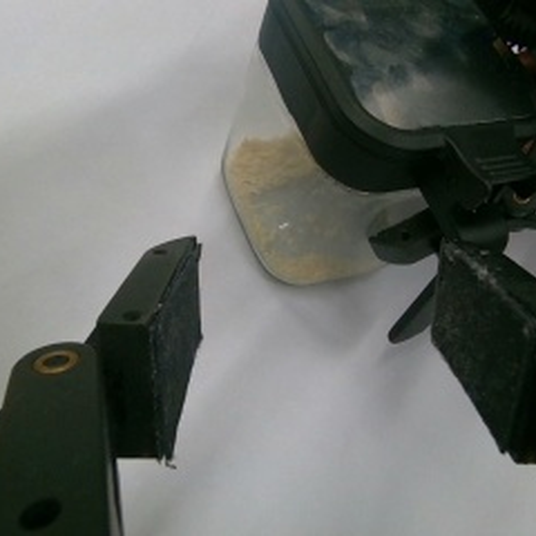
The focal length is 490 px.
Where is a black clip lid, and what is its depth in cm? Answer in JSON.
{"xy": [396, 74], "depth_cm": 12.9}
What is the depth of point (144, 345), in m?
0.073
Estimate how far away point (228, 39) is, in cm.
25.4
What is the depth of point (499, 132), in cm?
13.0
